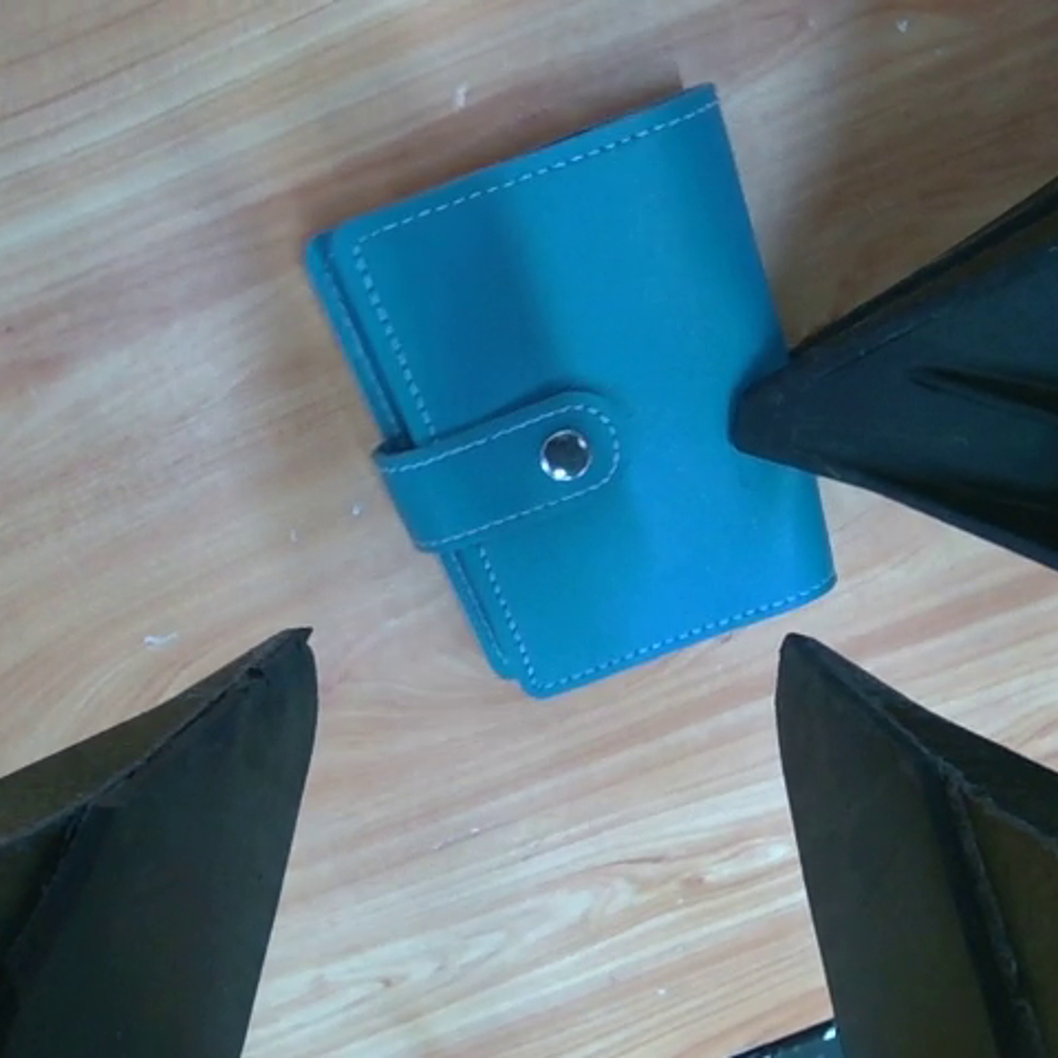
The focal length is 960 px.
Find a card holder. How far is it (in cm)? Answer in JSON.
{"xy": [552, 309], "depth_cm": 17.0}
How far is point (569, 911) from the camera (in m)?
0.255
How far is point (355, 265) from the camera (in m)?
0.162
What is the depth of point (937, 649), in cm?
23.7
